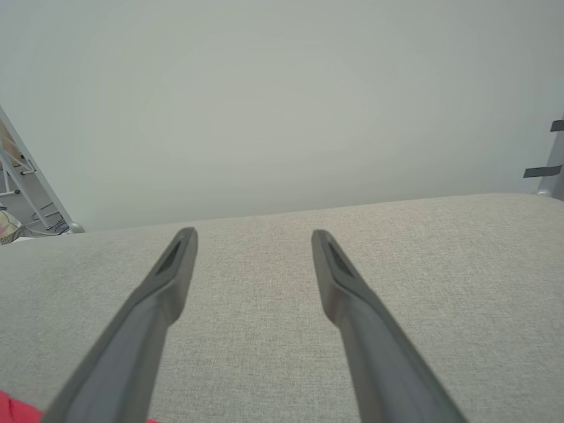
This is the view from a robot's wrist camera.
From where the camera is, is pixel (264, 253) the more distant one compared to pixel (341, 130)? No
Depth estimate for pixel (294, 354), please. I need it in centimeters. 25.7 centimeters
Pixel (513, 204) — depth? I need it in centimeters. 42.7 centimeters
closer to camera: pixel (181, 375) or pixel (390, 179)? Pixel (181, 375)
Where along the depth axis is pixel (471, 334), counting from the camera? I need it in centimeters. 25.9 centimeters
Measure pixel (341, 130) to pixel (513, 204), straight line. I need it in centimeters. 30.3 centimeters
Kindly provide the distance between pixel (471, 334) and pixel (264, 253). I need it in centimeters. 22.4 centimeters
